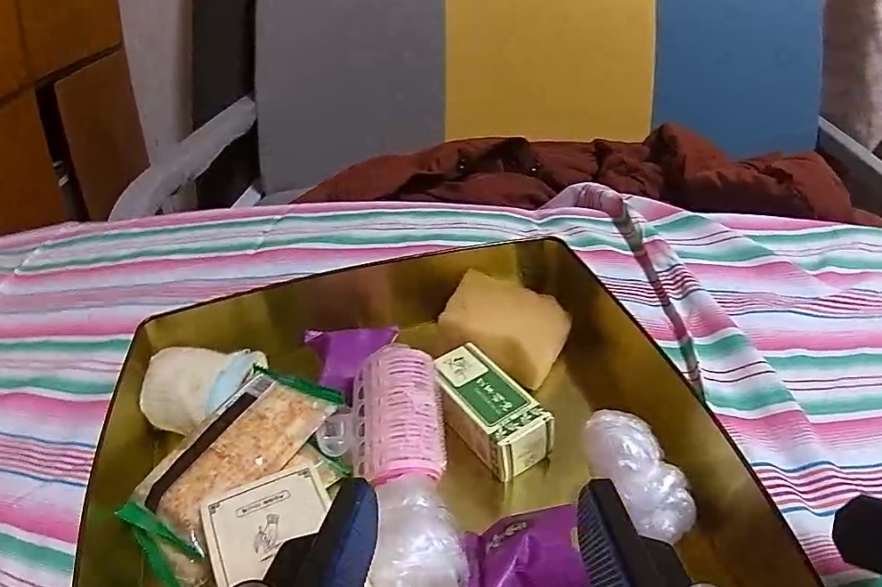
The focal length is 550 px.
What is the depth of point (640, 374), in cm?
27.9
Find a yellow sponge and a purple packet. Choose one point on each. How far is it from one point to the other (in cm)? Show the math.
Yellow sponge: at (521, 327), depth ≈ 30.8 cm
Purple packet: at (525, 564), depth ≈ 19.1 cm
Difference across the image ≈ 9.1 cm
Depth difference = 30.8 - 19.1 = 11.7 cm
Straight-line distance = √(difference across the image² + depth difference²) = √(9.1² + 11.7²) = 14.8 cm
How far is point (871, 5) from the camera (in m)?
0.714
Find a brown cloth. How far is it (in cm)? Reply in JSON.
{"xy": [674, 166], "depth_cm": 74.1}
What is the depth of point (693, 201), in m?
0.700
